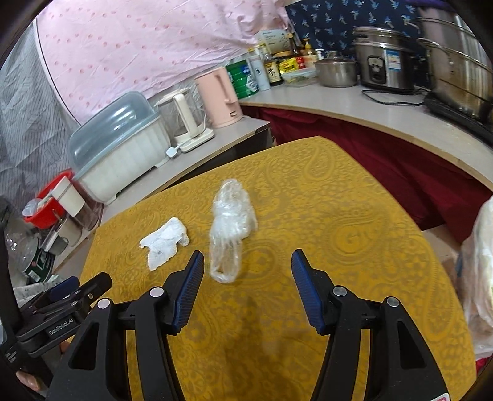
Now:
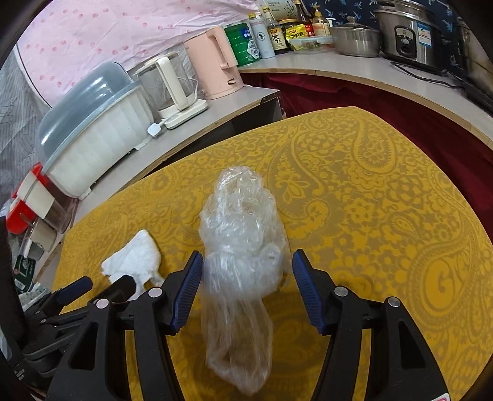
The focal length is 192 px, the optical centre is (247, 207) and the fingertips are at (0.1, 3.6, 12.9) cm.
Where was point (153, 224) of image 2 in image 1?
[180, 215]
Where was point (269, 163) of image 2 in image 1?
[251, 179]
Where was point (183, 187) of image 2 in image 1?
[199, 193]
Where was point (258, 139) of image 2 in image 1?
[248, 163]
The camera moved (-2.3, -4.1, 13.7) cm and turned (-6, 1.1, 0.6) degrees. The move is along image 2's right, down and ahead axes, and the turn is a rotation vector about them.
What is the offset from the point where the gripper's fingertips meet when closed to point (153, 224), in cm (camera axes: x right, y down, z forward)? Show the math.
Same point in image 1: (180, 215)
Lens distortion: too large to triangulate
Depth by eye ~ 20.6 cm
Right of the camera ~ -11.1 cm
Down from the camera ~ 2.0 cm
From the fingertips = (right, down, depth) - fingertips = (-11.1, 2.0, 20.6) - (0.1, 3.6, 12.9) = (-11.2, -1.6, 7.7) cm
If I closed now, would that point be between the fingertips? no
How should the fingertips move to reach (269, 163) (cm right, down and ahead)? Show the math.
Same point in image 1: (251, 179)
Lens distortion: small
Without the rotation = (251, 179) rotated by (6, -1.1, -0.6) degrees = (247, 158)
Parallax in x = 247 - 269 = -22 px
Pixels from centre = 247 - 247 = 0 px
Depth = (focal length * move right - pixels from centre * move ahead) / parallax = (192 * (-2.3) - 0 * 13.7) / (-22) = (-441.6 - 0) / (-22) = -441.6 / (-22) = 20.1 cm
Right of the camera = (x - centre x) * depth / focal length = (269 - 247) * 20.1 / 192 = 2.3 cm
Down from the camera = (y - centre y) * depth / focal length = (163 - 207) * 20.1 / 192 = -4.6 cm
From the fingertips = (right, down, depth) - fingertips = (2.3, -4.6, 20.1) - (0.1, 3.6, 12.9) = (2.2, -8.2, 7.2) cm
If I closed now, would that point be between the fingertips? no
